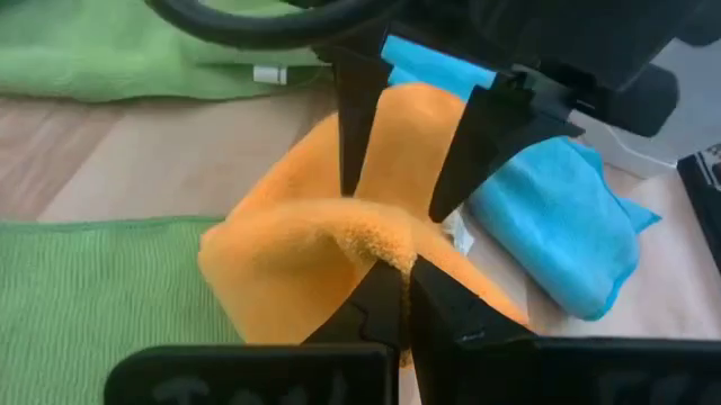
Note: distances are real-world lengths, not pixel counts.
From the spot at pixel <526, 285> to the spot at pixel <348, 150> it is 161 mm.
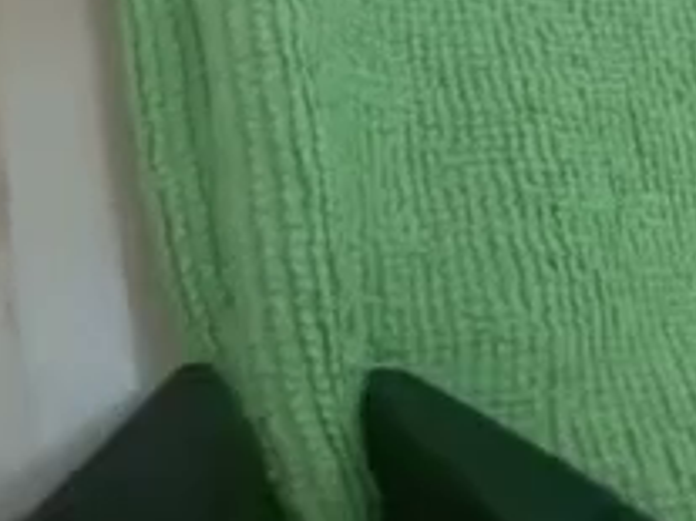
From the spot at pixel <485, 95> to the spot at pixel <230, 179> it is 36 mm.
